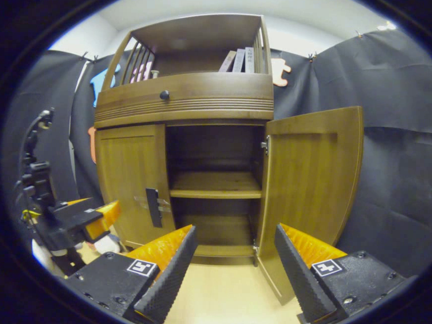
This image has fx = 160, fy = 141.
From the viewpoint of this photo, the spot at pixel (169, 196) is 447 millimeters away.
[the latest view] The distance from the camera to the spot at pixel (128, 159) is 426 millimeters.
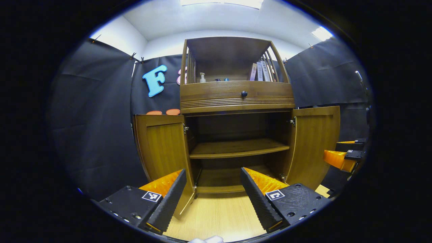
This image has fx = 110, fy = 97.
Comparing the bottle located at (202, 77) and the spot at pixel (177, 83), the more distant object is the spot at pixel (177, 83).
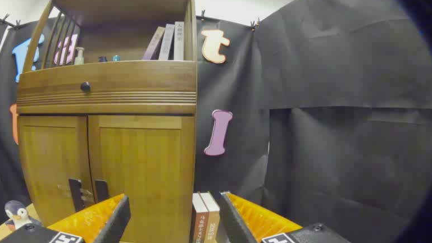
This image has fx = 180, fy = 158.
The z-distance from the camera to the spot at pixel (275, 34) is 981 millimeters.
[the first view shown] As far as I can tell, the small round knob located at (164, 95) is 365 millimeters from the camera.
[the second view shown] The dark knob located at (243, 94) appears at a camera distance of 410 millimeters.
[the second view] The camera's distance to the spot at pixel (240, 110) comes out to 431 millimeters.
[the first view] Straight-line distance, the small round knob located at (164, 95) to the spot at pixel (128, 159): 233 millimeters.
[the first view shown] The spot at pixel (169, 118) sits 386 millimeters from the camera.
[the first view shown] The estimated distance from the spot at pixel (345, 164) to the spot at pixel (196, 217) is 761 millimeters.
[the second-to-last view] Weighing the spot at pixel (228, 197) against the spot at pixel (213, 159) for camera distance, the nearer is the spot at pixel (228, 197).
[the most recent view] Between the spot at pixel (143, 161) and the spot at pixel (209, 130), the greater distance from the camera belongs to the spot at pixel (209, 130).
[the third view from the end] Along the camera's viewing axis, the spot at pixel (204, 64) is 700 millimeters out.
